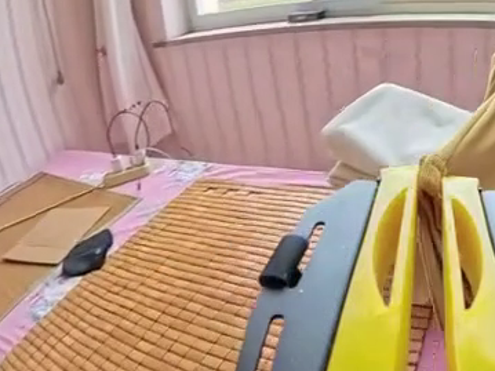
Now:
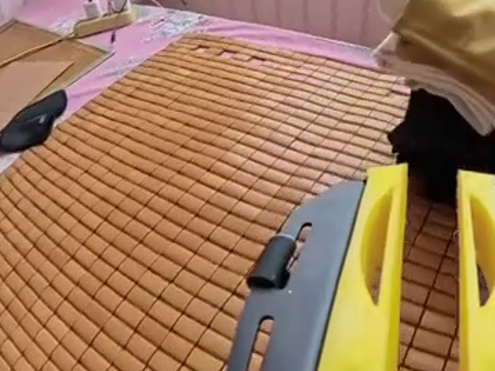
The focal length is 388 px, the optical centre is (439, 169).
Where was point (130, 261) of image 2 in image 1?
[184, 335]
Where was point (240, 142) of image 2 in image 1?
[250, 253]
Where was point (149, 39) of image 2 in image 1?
[168, 185]
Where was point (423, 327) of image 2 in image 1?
hidden
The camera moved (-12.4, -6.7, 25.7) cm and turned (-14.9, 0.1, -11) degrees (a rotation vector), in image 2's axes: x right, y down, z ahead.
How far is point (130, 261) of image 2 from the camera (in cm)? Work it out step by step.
In image 1: (184, 335)
Lens distortion: too large to triangulate
Depth ≈ 39.1 cm
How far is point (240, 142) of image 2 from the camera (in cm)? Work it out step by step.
In image 1: (250, 253)
Lens distortion: too large to triangulate
Depth ≈ 57.1 cm
